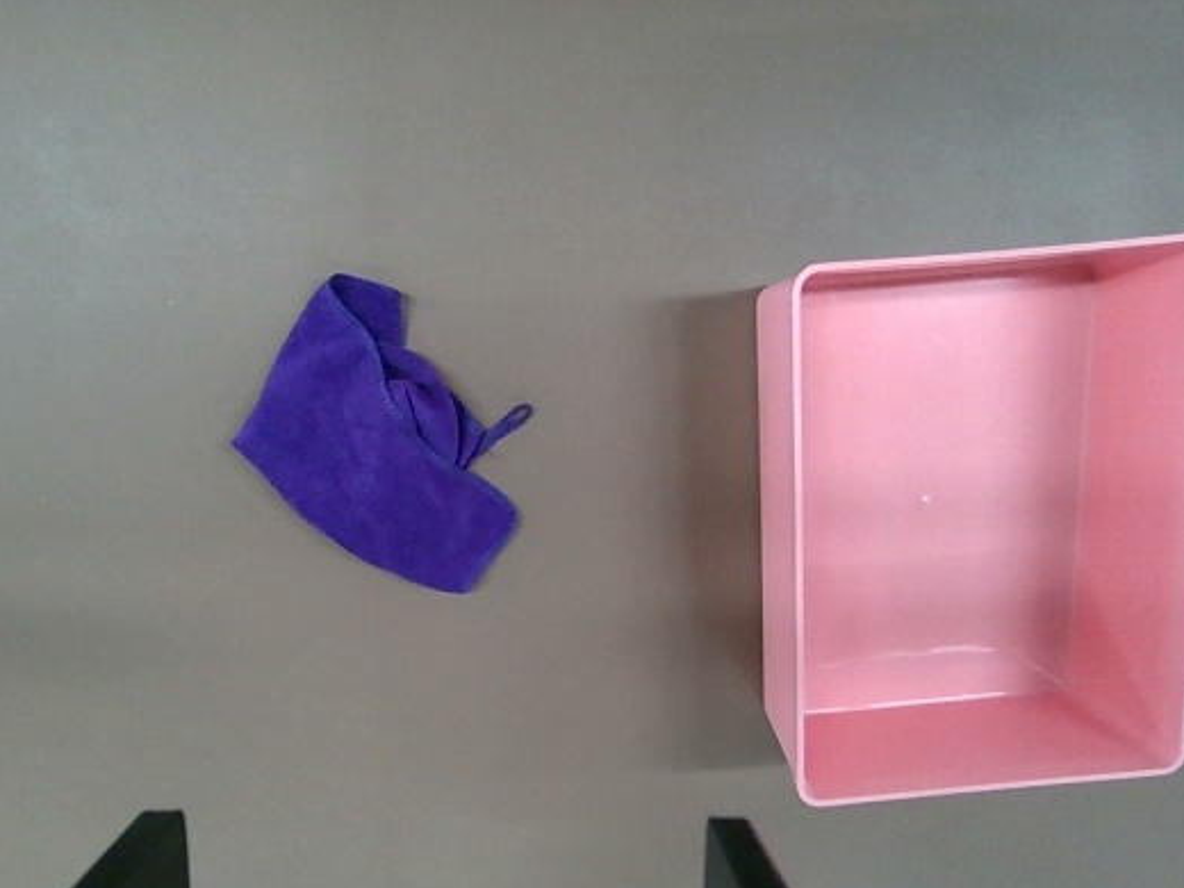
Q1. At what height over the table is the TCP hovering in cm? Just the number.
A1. 43.4

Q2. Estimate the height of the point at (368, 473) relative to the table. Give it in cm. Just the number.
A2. 2.0

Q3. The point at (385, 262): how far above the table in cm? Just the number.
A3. 0.0

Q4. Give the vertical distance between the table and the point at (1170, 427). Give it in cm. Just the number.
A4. 7.3

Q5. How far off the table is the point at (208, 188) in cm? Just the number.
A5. 0.0

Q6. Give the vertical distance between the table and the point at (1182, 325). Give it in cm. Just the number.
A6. 7.5

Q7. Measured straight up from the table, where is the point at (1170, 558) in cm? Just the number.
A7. 8.2

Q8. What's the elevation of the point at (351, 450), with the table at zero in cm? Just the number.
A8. 2.1

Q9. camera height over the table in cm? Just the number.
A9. 58.0

